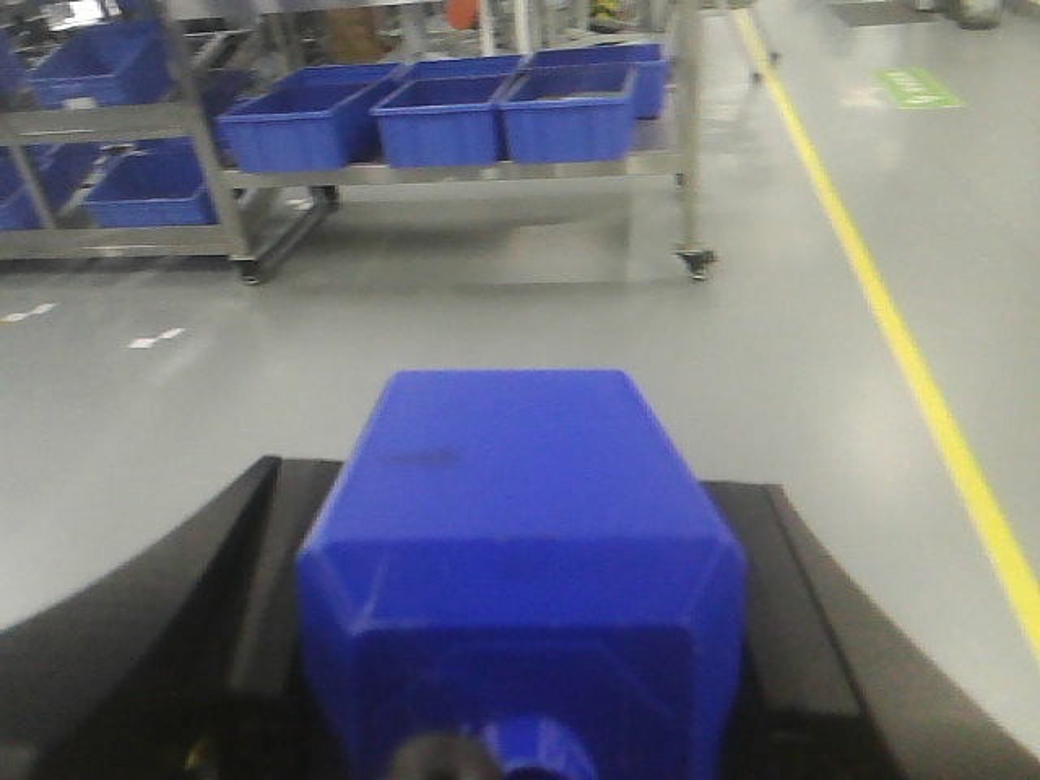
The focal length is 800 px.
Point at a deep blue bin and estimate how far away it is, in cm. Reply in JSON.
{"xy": [522, 569], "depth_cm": 7.6}
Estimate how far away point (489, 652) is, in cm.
7.1
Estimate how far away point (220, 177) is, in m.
2.45
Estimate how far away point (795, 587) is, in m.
0.09
